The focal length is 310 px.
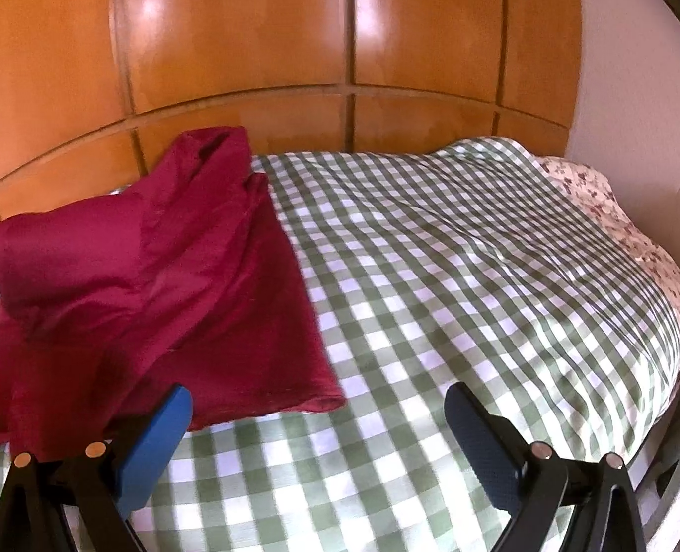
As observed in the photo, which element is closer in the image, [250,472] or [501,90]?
[250,472]

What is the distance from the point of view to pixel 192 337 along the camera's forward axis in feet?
0.667

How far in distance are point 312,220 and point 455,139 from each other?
48.9cm

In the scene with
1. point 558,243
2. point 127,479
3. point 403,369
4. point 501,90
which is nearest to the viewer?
point 127,479

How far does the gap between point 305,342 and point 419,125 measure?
0.569 meters

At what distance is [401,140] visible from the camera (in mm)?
601

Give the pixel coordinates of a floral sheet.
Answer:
[616, 207]

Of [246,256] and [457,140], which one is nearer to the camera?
[246,256]

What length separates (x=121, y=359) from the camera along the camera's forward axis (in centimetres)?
16.6

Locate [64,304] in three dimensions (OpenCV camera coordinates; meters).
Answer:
(-0.214, 0.016, 0.167)

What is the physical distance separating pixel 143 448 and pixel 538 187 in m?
0.679

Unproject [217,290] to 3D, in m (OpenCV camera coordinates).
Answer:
(-0.097, 0.010, 0.231)

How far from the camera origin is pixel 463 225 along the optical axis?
38.6 centimetres

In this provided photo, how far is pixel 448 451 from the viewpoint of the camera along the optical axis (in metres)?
0.151

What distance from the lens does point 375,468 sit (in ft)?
0.477

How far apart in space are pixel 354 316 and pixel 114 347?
182mm

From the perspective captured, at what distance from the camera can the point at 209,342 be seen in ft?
0.661

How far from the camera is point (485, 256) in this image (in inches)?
12.26

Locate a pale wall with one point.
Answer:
(641, 93)
